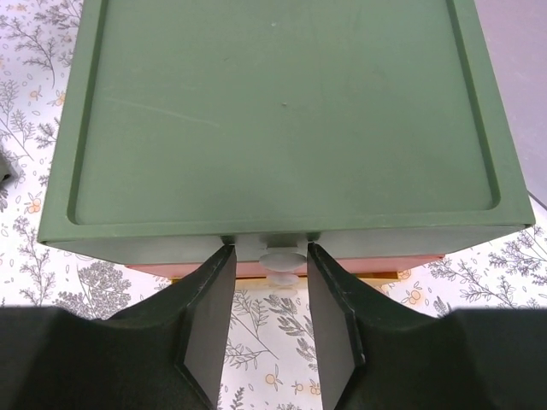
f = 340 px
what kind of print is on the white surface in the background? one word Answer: Botanical
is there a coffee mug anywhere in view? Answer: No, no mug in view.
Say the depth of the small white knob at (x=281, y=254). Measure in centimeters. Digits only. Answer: 15.5
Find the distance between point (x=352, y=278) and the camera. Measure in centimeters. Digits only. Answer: 10.1
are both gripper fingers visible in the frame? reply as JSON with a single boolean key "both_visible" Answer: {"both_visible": true}
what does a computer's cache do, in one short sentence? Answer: It keeps frequently used data close at hand so it can be accessed faster.
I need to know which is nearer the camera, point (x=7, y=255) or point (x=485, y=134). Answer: point (x=485, y=134)
